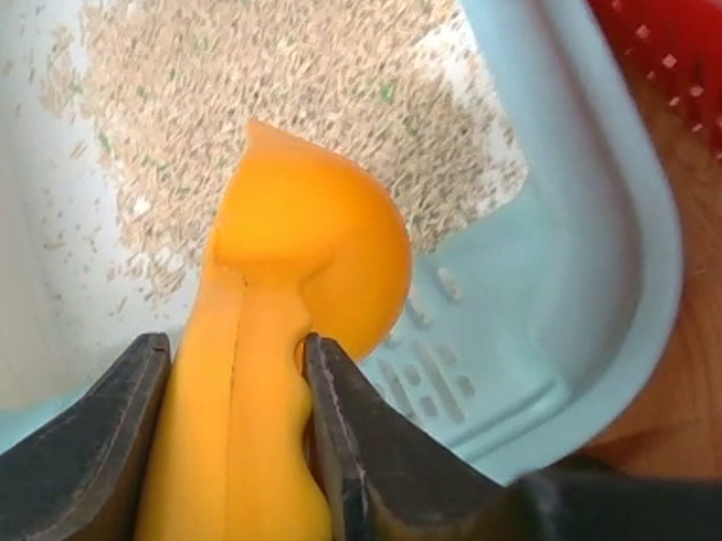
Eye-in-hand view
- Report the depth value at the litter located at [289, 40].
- Maybe 428 millimeters.
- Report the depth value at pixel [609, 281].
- Maybe 272 millimeters.
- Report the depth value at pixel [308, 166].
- Maybe 192 millimeters.
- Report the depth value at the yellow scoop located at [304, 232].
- Maybe 177 millimeters.
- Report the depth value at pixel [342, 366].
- Maybe 125 millimeters.
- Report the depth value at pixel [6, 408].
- Maybe 355 millimeters.
